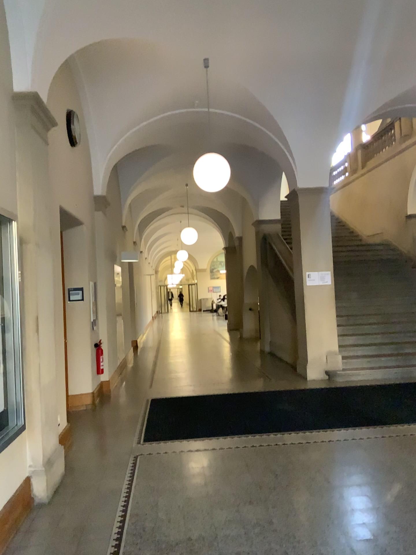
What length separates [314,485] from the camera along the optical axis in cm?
367

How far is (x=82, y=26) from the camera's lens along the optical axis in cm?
431

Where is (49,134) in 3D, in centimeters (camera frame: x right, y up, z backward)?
(-142, 124, -418)

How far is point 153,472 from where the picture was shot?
4055 millimetres

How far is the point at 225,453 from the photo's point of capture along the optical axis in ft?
14.7

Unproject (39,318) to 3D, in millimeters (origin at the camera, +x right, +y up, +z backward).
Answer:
(-1357, -381, -3729)

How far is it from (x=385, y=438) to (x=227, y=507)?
7.00 ft

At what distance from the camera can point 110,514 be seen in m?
3.36

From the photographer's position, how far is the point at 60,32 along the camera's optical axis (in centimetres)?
413

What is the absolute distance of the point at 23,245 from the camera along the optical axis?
3545mm

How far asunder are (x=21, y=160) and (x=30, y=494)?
8.53 feet

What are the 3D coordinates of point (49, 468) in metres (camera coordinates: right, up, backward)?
(-1.31, -1.64, -3.85)

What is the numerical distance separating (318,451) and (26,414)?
271cm

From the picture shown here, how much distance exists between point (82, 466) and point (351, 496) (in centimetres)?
239

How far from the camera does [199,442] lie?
4820mm

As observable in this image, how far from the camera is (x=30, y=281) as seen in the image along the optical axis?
354 centimetres
